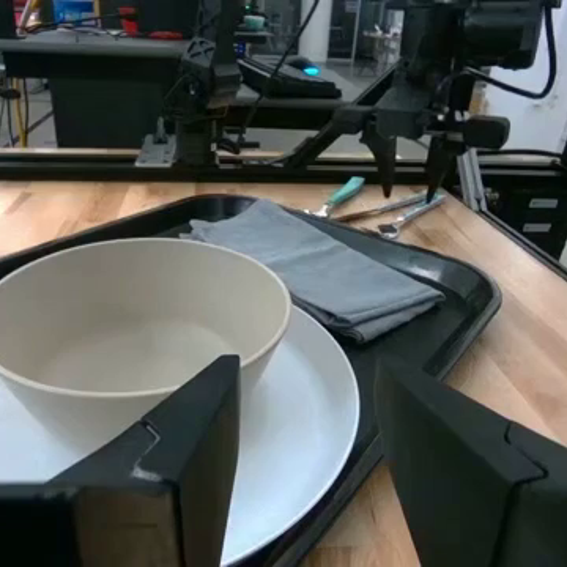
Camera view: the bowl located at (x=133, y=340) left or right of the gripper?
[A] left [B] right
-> [A] left
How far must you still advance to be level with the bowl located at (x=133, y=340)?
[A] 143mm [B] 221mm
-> [B] 221mm
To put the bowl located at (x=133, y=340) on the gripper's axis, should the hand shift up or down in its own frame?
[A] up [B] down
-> [B] down
